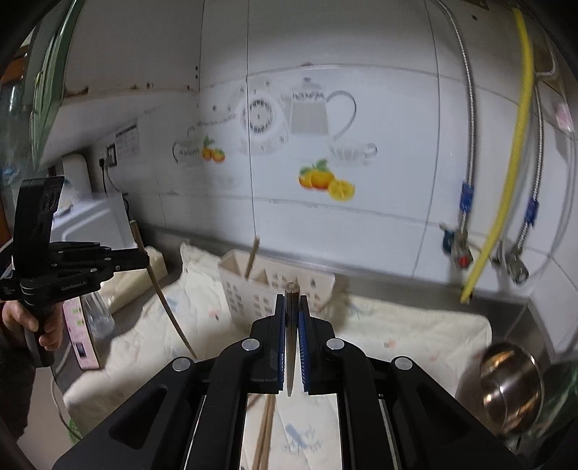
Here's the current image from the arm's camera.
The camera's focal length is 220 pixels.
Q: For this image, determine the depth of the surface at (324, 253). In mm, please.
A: 429 millimetres
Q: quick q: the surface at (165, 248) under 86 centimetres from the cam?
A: Yes
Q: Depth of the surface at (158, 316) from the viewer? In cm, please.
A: 42.8 centimetres
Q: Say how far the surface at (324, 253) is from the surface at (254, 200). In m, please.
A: 0.174 metres
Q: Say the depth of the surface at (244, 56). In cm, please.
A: 30.0 centimetres
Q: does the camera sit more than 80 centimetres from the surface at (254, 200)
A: No
